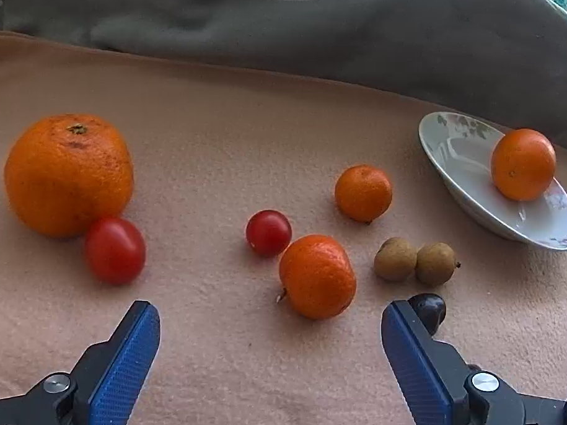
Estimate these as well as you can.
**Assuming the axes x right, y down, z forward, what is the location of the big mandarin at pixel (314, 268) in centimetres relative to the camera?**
(1.9, 2.8, 16.7)

